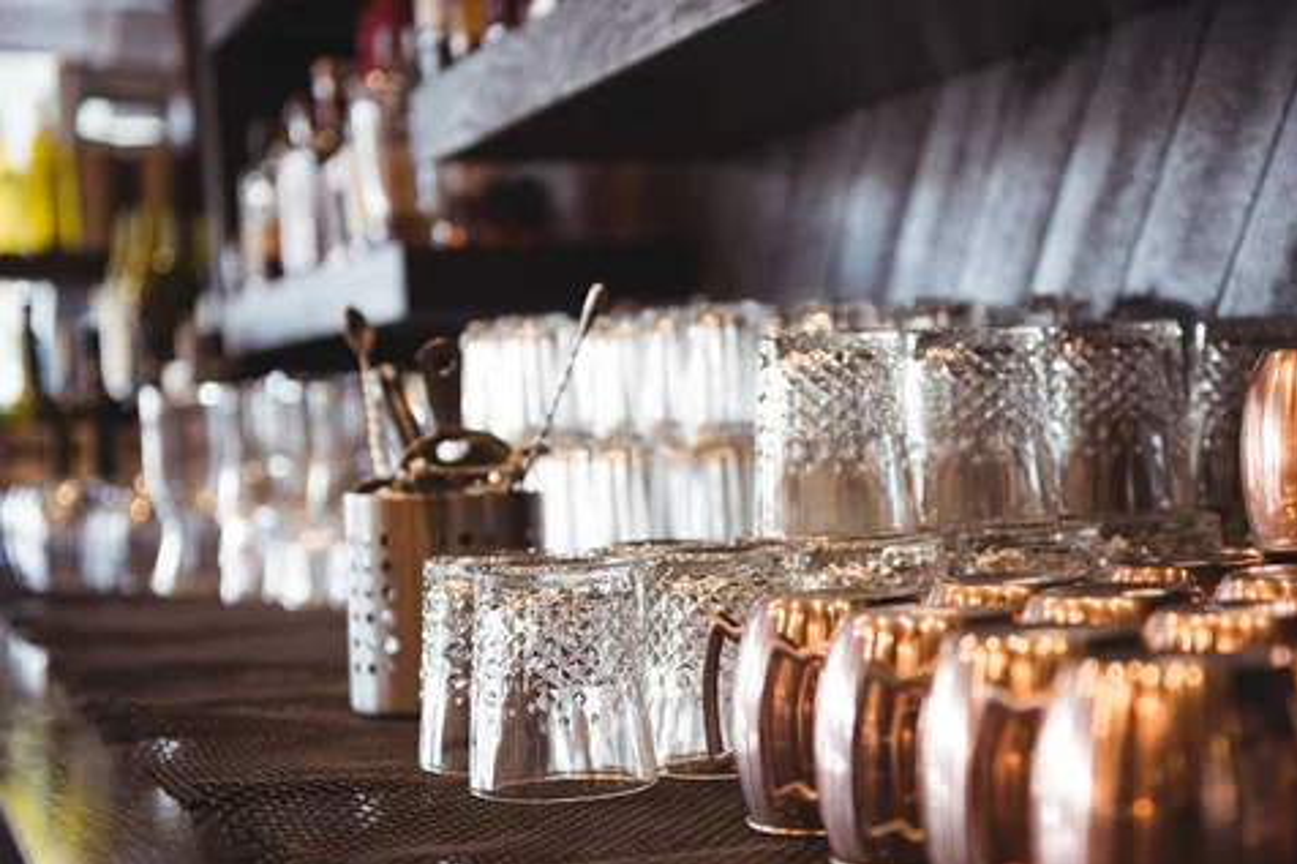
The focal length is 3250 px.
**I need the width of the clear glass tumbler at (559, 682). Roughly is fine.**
7 cm

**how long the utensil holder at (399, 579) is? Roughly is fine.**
12 cm

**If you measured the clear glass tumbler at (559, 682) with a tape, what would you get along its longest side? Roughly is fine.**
10 cm

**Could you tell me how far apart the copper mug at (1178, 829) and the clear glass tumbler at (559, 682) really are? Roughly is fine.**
39 cm

